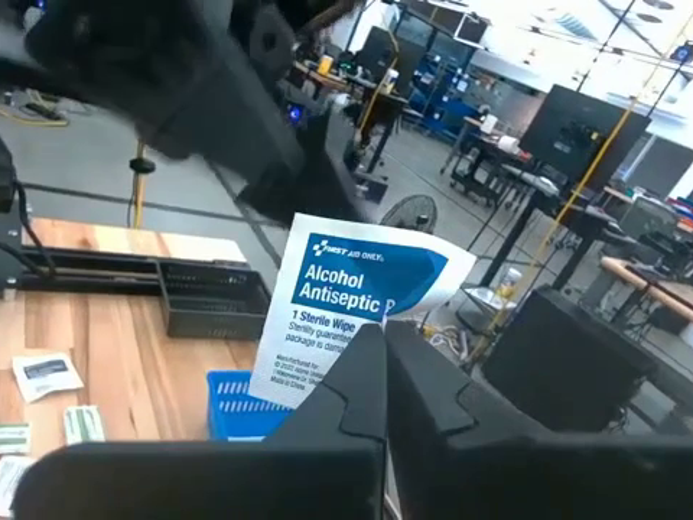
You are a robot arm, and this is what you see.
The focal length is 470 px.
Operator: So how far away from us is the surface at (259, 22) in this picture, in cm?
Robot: It's 18.9 cm away.
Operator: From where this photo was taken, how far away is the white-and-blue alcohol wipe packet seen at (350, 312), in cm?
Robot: I'd say 12.2 cm.
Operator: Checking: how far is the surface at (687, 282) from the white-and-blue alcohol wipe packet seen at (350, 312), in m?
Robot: Estimated: 3.056 m.
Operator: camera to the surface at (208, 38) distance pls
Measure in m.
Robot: It's roughly 0.126 m from the lens.
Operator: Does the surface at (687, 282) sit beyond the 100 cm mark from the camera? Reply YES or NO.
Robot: YES
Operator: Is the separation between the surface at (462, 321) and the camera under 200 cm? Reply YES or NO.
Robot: NO
